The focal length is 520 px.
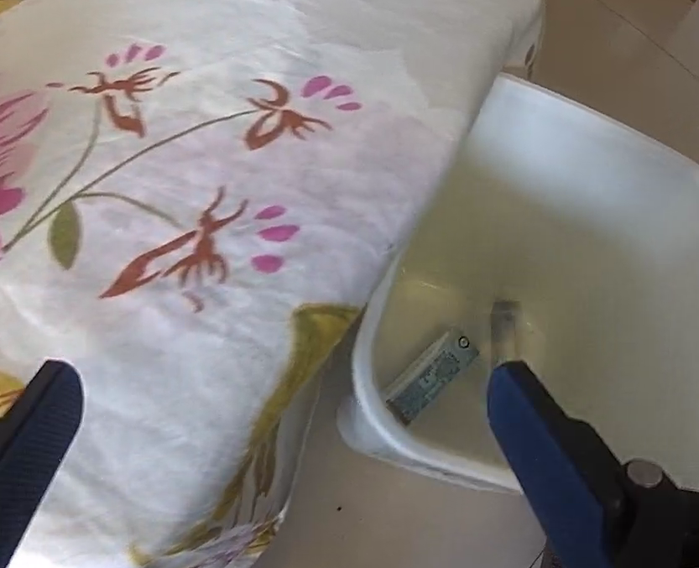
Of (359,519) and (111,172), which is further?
(359,519)

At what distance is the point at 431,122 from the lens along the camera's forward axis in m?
0.20

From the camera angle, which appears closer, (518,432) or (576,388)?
(518,432)

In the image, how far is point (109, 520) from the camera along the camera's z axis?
0.13 m

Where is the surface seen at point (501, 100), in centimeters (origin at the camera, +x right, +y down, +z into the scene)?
(9.5, -10.8, 29.0)

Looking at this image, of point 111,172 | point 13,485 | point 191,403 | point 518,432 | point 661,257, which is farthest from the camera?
point 661,257

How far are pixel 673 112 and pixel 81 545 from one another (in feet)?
2.93

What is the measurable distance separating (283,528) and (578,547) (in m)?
0.39

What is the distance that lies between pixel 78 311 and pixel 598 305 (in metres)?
0.41

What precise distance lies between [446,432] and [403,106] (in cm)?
29.7

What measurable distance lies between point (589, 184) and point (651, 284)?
9.7 cm

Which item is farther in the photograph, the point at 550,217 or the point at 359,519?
the point at 359,519

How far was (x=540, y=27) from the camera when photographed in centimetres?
27.6

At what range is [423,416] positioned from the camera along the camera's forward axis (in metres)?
0.42

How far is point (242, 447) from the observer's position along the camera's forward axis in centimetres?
14.5

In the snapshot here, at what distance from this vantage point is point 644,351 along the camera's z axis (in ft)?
1.09

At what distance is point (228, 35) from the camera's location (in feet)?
0.68

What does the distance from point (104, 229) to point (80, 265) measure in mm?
15

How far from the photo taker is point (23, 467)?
0.248 feet

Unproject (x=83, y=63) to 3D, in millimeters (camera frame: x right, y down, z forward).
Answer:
(-117, -97, 192)

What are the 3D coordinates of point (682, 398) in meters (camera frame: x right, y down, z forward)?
(0.209, 0.076, 0.267)

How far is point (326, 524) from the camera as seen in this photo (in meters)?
0.42

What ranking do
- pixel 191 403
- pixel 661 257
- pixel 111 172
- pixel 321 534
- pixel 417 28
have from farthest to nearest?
pixel 321 534
pixel 661 257
pixel 417 28
pixel 111 172
pixel 191 403
